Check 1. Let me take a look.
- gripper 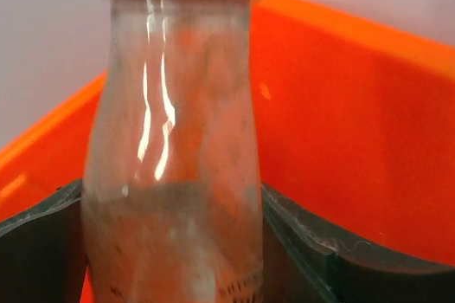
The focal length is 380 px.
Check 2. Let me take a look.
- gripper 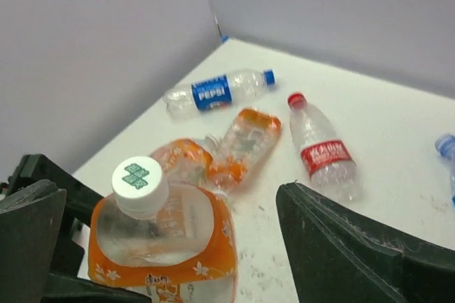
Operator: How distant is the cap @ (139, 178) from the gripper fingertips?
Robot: about 2.1 inches
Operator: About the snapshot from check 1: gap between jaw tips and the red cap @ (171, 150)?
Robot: about 2.2 inches
